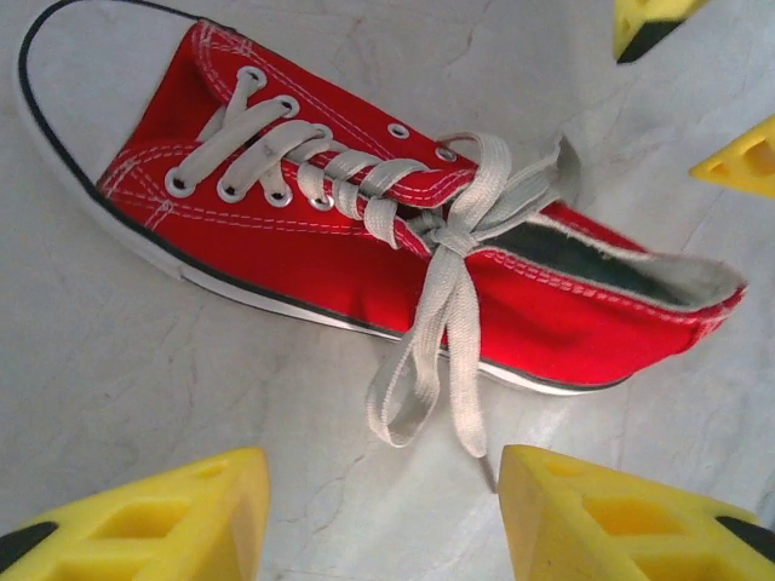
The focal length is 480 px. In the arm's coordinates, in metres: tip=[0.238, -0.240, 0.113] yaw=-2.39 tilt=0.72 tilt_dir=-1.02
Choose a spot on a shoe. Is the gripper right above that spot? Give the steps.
Shoe: pixel (248, 176)
Where the gripper would land: (342, 442)
Offset right in the picture ≈ -0.036 m
Offset up in the picture ≈ 0.088 m
Picture right, in the arm's axes = (cos(yaw), sin(yaw)) = (cos(-2.39), sin(-2.39)) = (-0.731, -0.683)
Picture up, in the arm's axes = (-sin(yaw), cos(yaw)) = (0.683, -0.731)
Move = offset right × picture right + offset up × picture up = -0.036 × (-0.731, -0.683) + 0.088 × (0.683, -0.731) = (0.086, -0.040) m
Goal = tip + move = (0.238, -0.240) + (0.086, -0.040) = (0.324, -0.280) m
Distance to move = √(0.086² + (-0.040)²) = 0.095 m
Lined up (within 0.02 m)? 0.095 ≥ 0.02, so no
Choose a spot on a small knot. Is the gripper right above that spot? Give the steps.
Small knot: pixel (458, 241)
Where the gripper would land: (342, 442)
Offset right in the picture ≈ 0.028 m
Offset up in the picture ≈ 0.060 m
Picture right, in the arm's axes = (cos(yaw), sin(yaw)) = (cos(-2.39), sin(-2.39)) = (-0.731, -0.683)
Picture up, in the arm's axes = (-sin(yaw), cos(yaw)) = (0.683, -0.731)
Move = offset right × picture right + offset up × picture up = 0.028 × (-0.731, -0.683) + 0.060 × (0.683, -0.731) = (0.021, -0.063) m
Goal = tip + move = (0.238, -0.240) + (0.021, -0.063) = (0.259, -0.303) m
Distance to move = √(0.021² + (-0.063)²) = 0.066 m
Lined up (within 0.02 m)? 0.066 ≥ 0.02, so no
